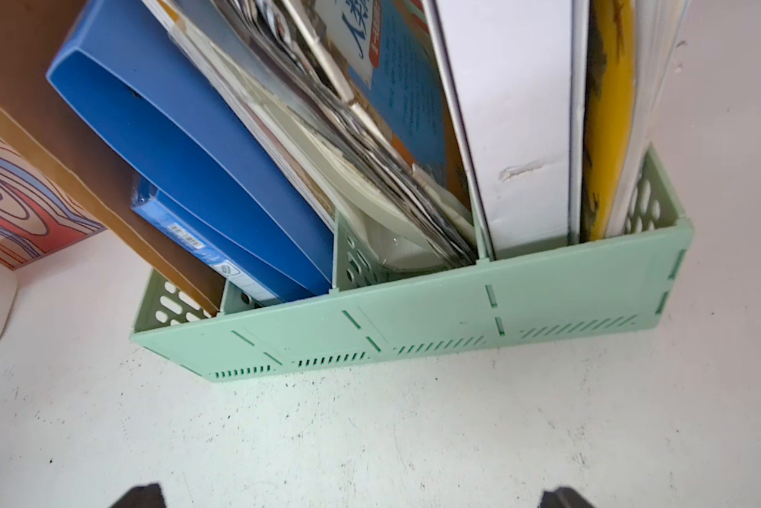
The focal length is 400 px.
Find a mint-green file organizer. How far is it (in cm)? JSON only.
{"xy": [587, 289], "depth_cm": 20.1}
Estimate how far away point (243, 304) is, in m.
0.275
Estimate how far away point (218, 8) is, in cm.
14.1
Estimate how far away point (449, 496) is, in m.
0.235
